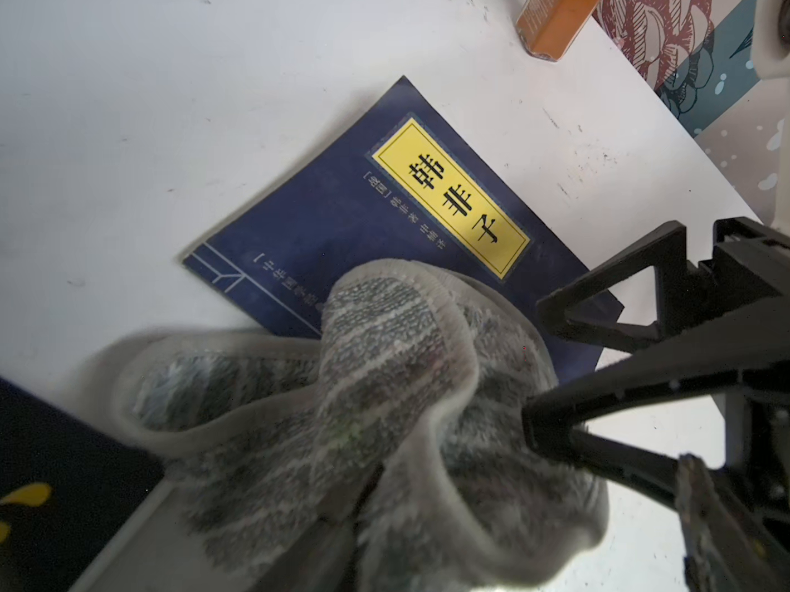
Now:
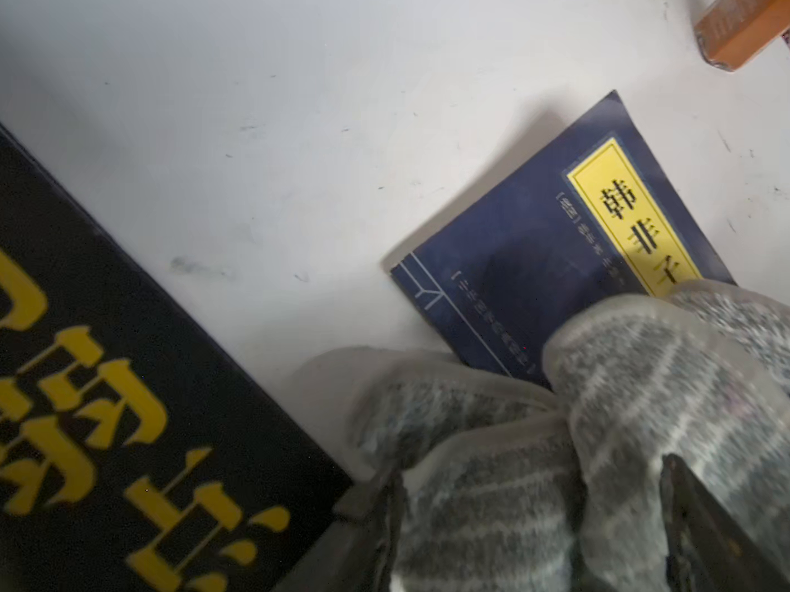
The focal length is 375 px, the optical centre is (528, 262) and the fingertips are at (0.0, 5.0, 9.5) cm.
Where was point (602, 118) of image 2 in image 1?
[397, 102]
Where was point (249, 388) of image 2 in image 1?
[16, 395]
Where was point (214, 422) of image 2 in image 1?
out of view
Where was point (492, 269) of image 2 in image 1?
[299, 248]
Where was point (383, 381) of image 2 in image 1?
[149, 360]
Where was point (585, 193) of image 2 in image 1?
[393, 170]
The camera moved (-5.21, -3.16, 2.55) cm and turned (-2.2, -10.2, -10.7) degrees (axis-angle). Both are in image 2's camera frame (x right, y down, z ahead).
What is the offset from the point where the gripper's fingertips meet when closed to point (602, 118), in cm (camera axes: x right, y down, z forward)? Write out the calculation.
In image 1: (397, 102)
Lens distortion: small
With the camera's turn undone = (397, 102) rotated by (2.2, 10.2, 10.7) degrees = (498, 76)
Shift in x = 498 - 602 = -104 px
Pixels from centre = 498 - 528 = -30 px
Depth = (focal length * move right - pixels from centre * move ahead) / shift = (375 * (-5.21) - (-30) * 2.55) / (-104) = (-1953.75 - (-76.5)) / (-104) = -1877.25 / (-104) = 18.1 cm
Right of the camera: about 3.5 cm
Down from the camera: about -6.5 cm
From the fingertips = (right, down, depth) - fingertips = (3.5, -6.5, 18.1) - (0.0, 5.0, 9.5) = (3.5, -11.5, 8.6) cm
Between the fingers? no
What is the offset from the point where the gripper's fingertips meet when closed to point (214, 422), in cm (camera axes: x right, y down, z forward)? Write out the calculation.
In image 1: out of view, so can't triangulate
Depth: about 9.8 cm
Right of the camera: about -8.3 cm
Down from the camera: about 3.9 cm
From the fingertips = (right, down, depth) - fingertips = (-8.3, 3.9, 9.8) - (0.0, 5.0, 9.5) = (-8.3, -1.1, 0.3) cm
Between the fingers? no
